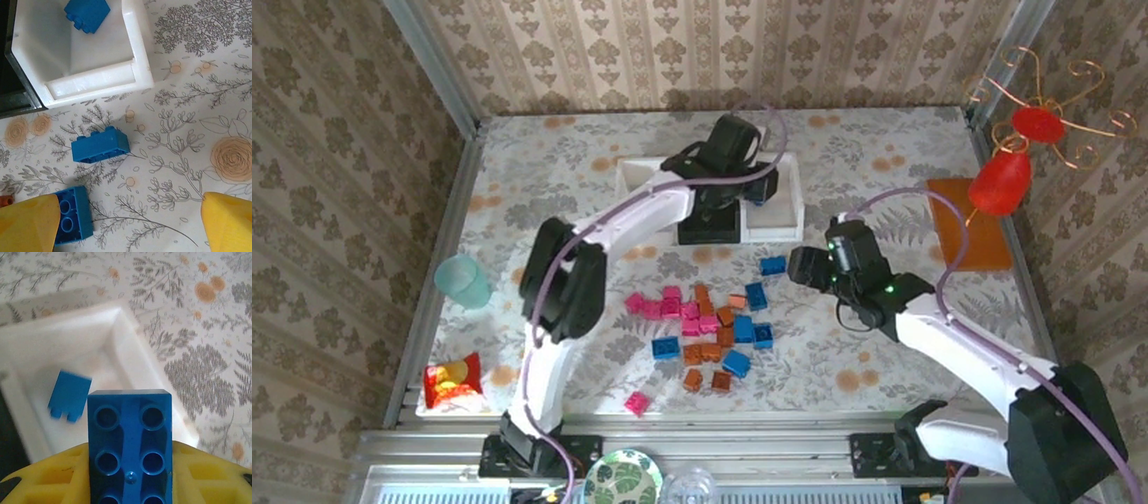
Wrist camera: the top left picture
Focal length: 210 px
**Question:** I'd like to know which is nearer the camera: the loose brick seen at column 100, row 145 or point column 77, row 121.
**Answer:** The loose brick seen at column 100, row 145, I think.

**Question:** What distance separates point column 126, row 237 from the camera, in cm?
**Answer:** 19.3 cm or so.

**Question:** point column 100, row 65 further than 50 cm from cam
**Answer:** no

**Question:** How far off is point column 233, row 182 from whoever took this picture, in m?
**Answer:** About 0.171 m from the camera.

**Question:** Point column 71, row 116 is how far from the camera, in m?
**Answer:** Looks like 0.249 m.

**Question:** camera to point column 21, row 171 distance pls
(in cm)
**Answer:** Approximately 25.7 cm.

